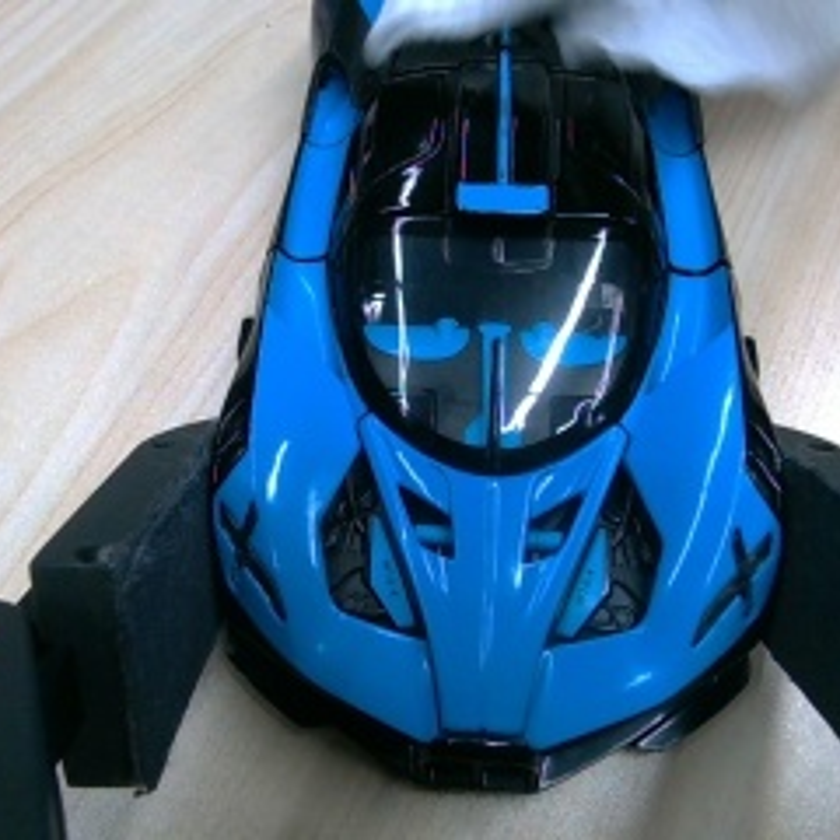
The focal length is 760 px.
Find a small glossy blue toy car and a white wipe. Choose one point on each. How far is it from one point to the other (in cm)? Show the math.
Small glossy blue toy car: at (498, 456), depth ≈ 8.0 cm
White wipe: at (729, 43), depth ≈ 9.9 cm
Difference across the image ≈ 6.2 cm
Depth difference = 9.9 - 8.0 = 1.9 cm
Straight-line distance = √(difference across the image² + depth difference²) = √(6.2² + 1.9²) = 6.5 cm
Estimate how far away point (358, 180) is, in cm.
9.6
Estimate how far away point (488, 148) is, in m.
0.093
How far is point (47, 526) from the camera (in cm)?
11.3
